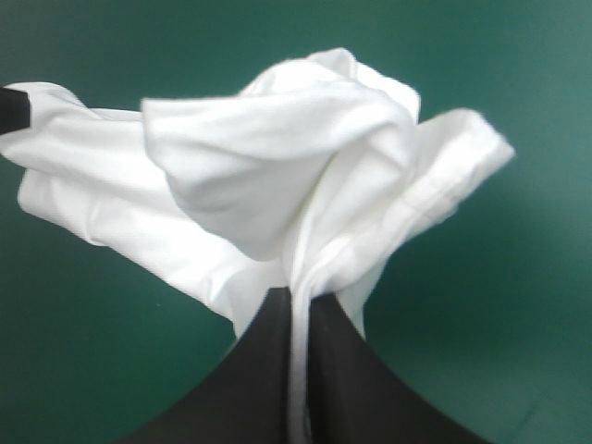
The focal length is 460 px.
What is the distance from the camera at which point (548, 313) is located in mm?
229

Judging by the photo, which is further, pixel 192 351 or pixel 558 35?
pixel 192 351

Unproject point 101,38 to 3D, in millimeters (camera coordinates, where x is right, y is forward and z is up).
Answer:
(-196, 466, 164)

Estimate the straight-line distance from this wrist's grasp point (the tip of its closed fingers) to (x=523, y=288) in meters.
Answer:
0.163

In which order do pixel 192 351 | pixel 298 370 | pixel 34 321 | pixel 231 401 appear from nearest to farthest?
pixel 231 401 < pixel 298 370 < pixel 192 351 < pixel 34 321

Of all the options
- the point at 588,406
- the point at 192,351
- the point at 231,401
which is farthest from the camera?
the point at 192,351

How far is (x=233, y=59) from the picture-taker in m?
0.364

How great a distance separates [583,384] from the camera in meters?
0.218

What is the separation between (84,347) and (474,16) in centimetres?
39.0

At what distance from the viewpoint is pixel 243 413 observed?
0.066 metres

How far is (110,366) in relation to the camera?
1.235ft

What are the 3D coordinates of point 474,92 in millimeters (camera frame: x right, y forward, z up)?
(101, 259, 61)

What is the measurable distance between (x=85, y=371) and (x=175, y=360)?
10.9 cm

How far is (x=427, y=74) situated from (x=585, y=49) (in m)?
0.080

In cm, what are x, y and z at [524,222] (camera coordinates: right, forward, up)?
(11.9, 23.9, -1.1)

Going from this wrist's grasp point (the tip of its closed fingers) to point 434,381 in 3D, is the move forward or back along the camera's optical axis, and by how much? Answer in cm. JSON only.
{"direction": "forward", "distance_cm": 13.3}

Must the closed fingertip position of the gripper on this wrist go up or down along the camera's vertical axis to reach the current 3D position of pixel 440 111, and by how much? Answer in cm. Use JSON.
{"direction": "up", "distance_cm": 8.4}

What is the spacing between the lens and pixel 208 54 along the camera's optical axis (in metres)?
0.380

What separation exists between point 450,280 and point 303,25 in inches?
7.97

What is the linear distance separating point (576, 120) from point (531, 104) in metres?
0.023

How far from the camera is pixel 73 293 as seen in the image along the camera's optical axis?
415 mm

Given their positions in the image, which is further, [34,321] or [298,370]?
[34,321]

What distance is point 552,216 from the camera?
0.232 meters

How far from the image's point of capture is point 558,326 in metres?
0.226

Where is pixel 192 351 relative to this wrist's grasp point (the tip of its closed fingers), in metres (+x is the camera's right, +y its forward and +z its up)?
(-0.075, 0.207, -0.076)

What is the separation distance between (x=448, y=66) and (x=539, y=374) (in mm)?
172

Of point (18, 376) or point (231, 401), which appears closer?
point (231, 401)
